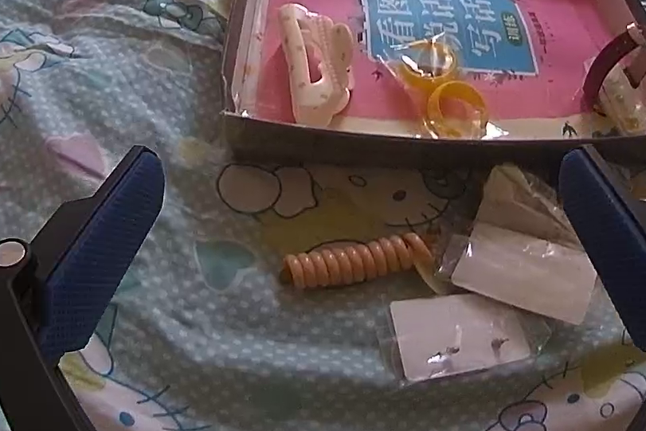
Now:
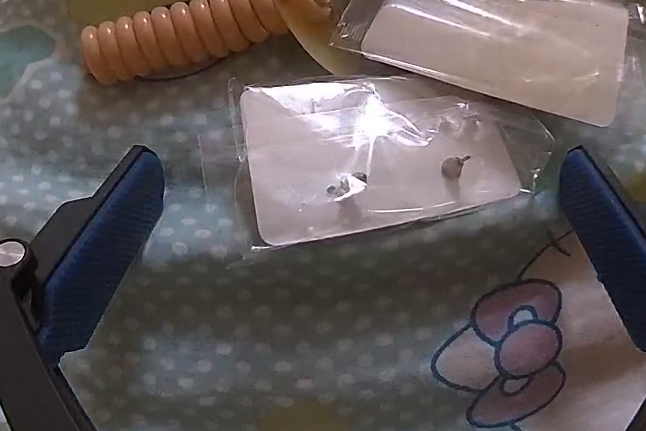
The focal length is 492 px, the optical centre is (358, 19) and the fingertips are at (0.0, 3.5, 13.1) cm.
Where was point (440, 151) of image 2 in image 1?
[491, 336]
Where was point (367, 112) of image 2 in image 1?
[456, 316]
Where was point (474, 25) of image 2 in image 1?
[512, 269]
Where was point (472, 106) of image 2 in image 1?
[509, 313]
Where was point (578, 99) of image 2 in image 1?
[565, 310]
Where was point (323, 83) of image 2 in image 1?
[432, 298]
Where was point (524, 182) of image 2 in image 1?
[533, 351]
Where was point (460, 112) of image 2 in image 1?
[502, 316]
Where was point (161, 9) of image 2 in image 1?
[338, 248]
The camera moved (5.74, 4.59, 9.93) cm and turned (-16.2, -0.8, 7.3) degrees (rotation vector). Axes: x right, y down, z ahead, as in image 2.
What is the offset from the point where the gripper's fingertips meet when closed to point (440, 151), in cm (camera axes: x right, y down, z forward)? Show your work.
Match in image 1: (491, 336)
Lens distortion: too large to triangulate
Estimated depth ≈ 11.3 cm
Right of the camera ≈ 2.0 cm
Down from the camera ≈ 3.2 cm
Offset = (right, down, depth) - fingertips = (2.0, 3.2, 11.3) - (0.0, 3.5, 13.1) = (2.0, -0.3, -1.8) cm
Between the fingers? yes
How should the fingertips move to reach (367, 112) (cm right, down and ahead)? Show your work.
Match in image 1: (456, 316)
Lens distortion: too large to triangulate
Estimated depth ≈ 11.7 cm
Right of the camera = (x - centre x) × depth / focal length = (367 - 358) × 11.7 / 492 = 0.2 cm
Down from the camera = (y - centre y) × depth / focal length = (112 - 19) × 11.7 / 492 = 2.2 cm
Offset = (right, down, depth) - fingertips = (0.2, 2.2, 11.7) - (0.0, 3.5, 13.1) = (0.2, -1.3, -1.4) cm
Between the fingers? maybe
